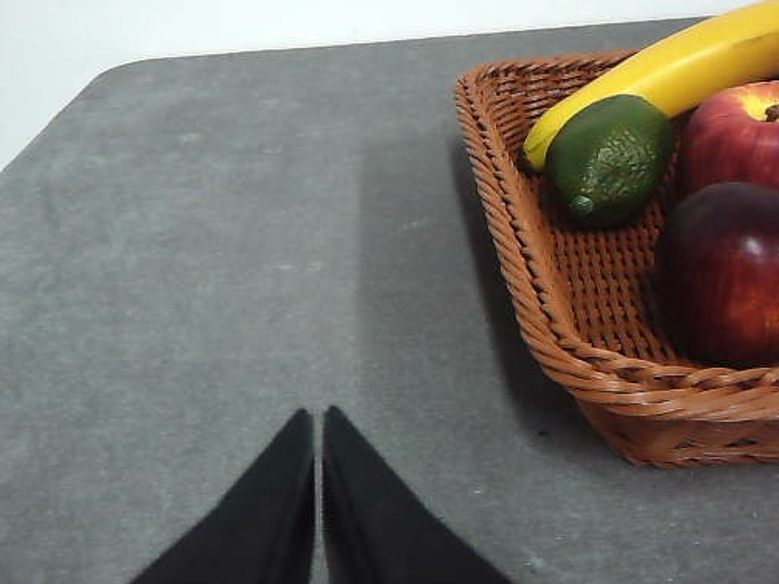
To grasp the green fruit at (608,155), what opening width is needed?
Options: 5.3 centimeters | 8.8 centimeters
5.3 centimeters
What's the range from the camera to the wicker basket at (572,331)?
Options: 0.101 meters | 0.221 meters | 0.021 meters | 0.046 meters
0.221 meters
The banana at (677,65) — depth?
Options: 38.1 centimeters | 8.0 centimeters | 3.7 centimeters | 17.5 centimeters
38.1 centimeters
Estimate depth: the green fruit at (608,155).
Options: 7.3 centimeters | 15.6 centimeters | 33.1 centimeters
33.1 centimeters
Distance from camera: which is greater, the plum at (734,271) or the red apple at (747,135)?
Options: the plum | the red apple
the red apple
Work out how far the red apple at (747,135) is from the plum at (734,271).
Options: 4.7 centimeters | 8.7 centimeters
8.7 centimeters
